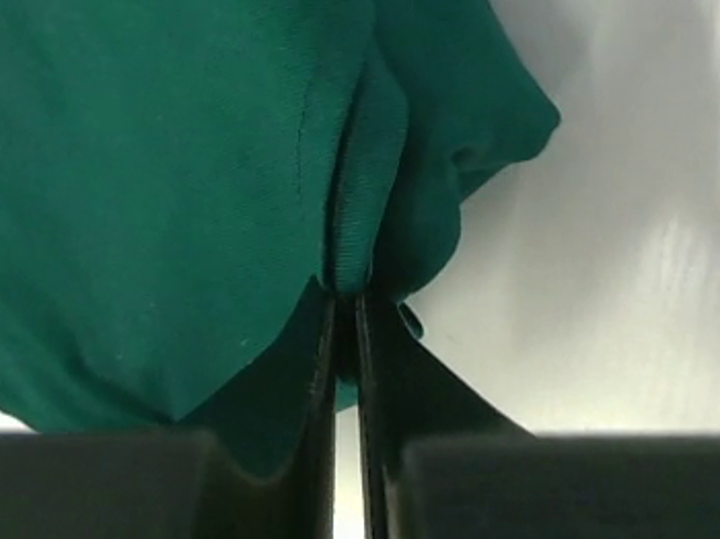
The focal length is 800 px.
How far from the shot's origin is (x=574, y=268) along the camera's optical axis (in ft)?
0.620

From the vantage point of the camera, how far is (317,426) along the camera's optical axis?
8.6 cm

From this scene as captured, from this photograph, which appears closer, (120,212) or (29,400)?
(120,212)

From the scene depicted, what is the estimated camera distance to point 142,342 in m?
0.240

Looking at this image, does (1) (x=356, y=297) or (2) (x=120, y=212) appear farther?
(2) (x=120, y=212)

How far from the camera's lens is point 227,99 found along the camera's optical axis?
18.9cm

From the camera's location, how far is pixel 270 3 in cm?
16.7

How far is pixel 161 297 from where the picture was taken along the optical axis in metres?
0.229

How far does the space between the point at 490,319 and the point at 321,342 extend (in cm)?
10.7

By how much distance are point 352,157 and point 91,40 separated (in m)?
0.118

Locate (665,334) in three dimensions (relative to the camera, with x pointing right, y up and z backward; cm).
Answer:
(6.7, -1.4, -17.8)

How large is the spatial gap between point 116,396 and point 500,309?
0.130 meters

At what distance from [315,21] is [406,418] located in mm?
99

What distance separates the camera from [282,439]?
0.259ft

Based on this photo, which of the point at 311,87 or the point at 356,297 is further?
the point at 311,87

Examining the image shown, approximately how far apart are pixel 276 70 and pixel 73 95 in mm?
99

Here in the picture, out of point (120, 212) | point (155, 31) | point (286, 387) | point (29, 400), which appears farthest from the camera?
point (29, 400)

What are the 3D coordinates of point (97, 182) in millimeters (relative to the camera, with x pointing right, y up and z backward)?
(-80, 27, -240)

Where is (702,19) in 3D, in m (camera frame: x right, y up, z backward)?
(0.068, 0.049, -0.154)

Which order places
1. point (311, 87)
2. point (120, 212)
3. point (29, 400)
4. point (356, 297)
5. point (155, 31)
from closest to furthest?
point (356, 297), point (311, 87), point (155, 31), point (120, 212), point (29, 400)

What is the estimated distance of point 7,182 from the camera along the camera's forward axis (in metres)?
0.274

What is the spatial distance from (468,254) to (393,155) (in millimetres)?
66

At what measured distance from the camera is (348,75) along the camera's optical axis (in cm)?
15.2
